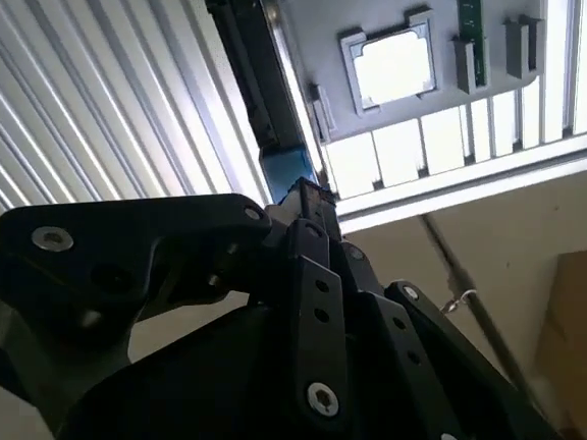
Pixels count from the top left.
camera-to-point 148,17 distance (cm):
28.0
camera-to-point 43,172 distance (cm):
34.3
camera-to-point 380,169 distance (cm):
34.3
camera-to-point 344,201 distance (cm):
35.7
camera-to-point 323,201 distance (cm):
14.6
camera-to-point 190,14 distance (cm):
28.0
